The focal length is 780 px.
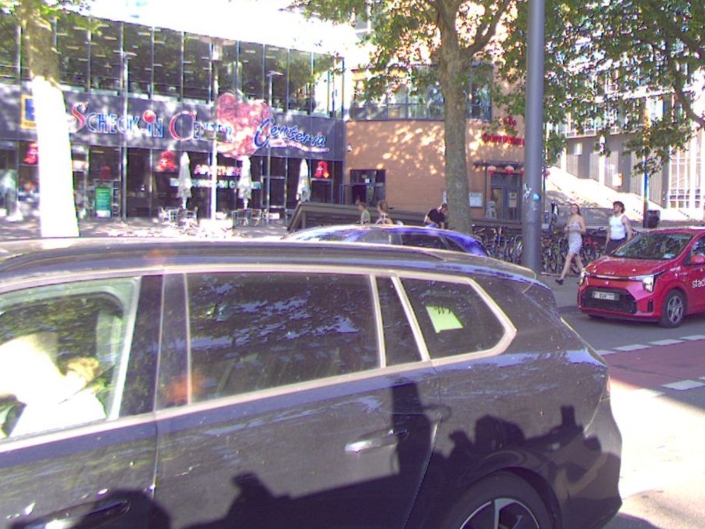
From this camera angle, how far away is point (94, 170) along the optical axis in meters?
40.1

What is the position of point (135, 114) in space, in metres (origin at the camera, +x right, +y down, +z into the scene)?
(-10.79, -7.35, 40.79)

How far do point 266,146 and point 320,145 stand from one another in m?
3.39

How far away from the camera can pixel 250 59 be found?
49.8 meters

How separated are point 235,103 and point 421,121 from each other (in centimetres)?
1036

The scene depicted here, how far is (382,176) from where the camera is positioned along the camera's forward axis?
48887mm

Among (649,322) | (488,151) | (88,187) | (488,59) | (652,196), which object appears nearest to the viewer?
(649,322)

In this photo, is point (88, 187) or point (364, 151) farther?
point (364, 151)

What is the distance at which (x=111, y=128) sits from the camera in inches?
1586

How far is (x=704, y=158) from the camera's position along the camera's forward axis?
67034mm

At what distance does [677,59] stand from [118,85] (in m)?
27.6

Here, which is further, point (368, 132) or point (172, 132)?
point (368, 132)

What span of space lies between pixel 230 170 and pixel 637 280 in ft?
113

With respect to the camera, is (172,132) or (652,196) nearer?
(172,132)

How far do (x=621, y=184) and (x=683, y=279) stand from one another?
68215 millimetres

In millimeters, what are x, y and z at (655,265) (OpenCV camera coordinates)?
(4463, 32, 11020)

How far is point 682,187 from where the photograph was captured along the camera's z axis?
72.1m

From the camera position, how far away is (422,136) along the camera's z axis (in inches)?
1756

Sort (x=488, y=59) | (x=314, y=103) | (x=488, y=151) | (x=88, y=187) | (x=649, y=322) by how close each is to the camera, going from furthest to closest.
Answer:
(x=314, y=103) → (x=488, y=151) → (x=88, y=187) → (x=488, y=59) → (x=649, y=322)

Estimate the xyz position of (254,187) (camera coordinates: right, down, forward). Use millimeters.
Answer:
(-5675, -4467, 47231)

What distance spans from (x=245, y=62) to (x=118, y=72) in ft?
39.3

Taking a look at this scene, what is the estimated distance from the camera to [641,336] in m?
10.0

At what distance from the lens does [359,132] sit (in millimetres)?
46189
